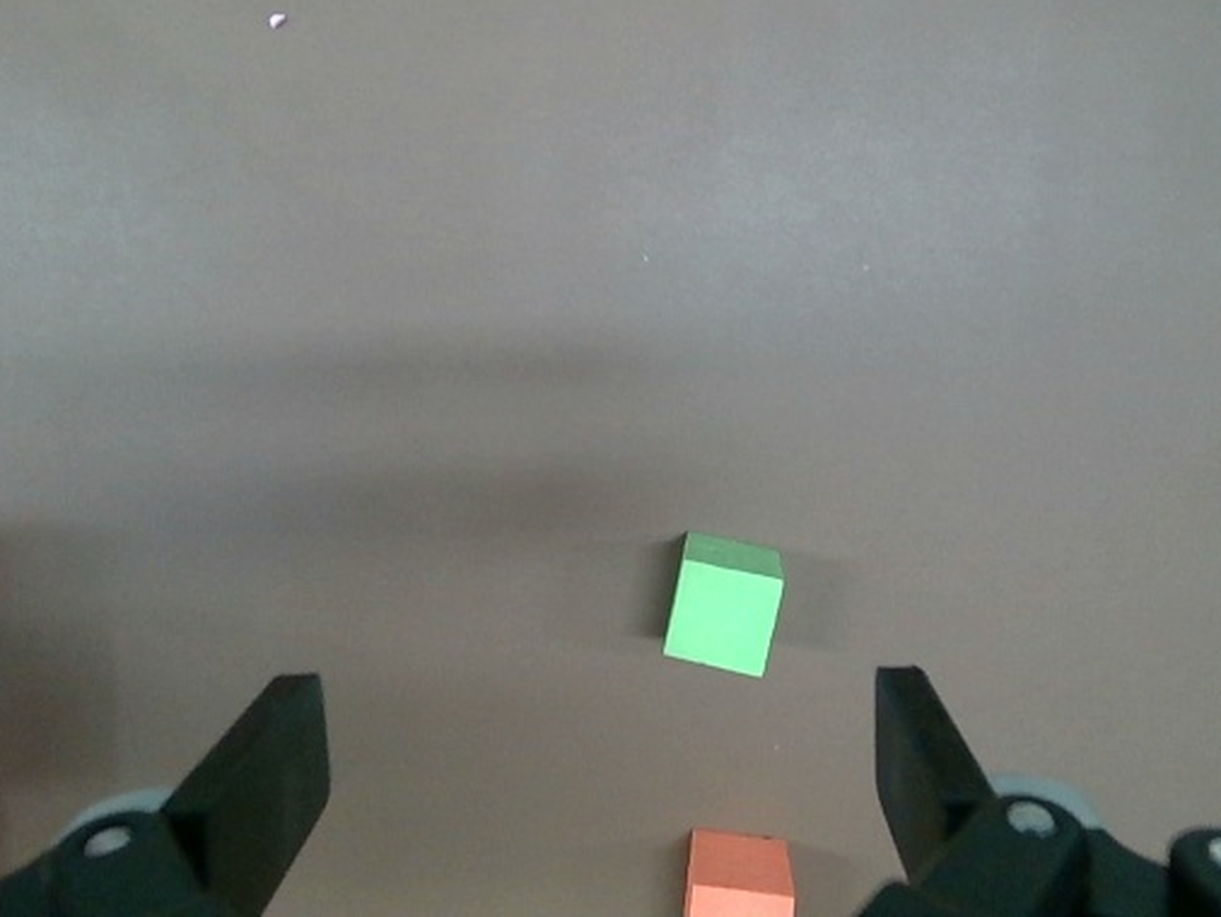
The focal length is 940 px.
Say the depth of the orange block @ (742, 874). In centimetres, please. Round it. 58 cm
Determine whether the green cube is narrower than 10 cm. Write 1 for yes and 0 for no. 1
